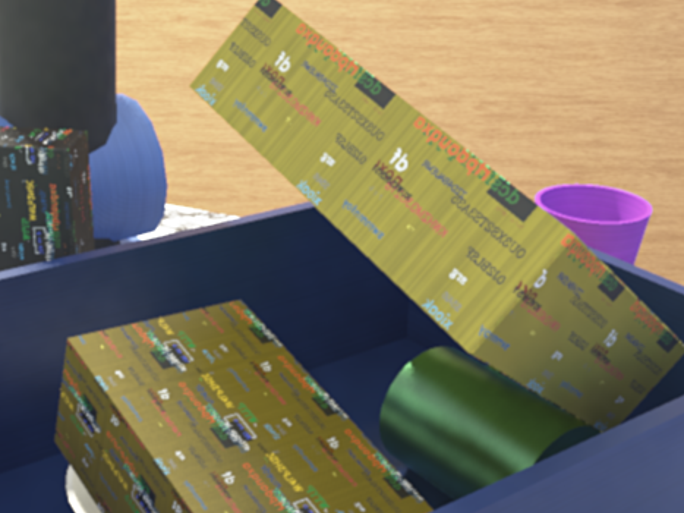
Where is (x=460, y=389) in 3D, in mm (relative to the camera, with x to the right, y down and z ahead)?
(63, 70, 576)

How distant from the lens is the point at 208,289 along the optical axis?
0.66 metres

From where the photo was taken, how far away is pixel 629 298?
0.47 m

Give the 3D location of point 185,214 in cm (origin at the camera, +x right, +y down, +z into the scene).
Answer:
(-14.5, -3.8, 100.2)

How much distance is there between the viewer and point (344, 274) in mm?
722

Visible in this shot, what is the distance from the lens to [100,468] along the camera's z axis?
48.2cm

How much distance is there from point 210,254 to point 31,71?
0.595 feet

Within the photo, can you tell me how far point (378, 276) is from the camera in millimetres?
742

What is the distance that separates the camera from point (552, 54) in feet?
9.27

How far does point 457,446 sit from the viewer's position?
1.831ft

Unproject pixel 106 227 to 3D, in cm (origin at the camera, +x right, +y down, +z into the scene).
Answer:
(-16.7, -2.0, 76.7)

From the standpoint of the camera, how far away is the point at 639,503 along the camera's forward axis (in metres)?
0.47

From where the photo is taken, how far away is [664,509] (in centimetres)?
48.4
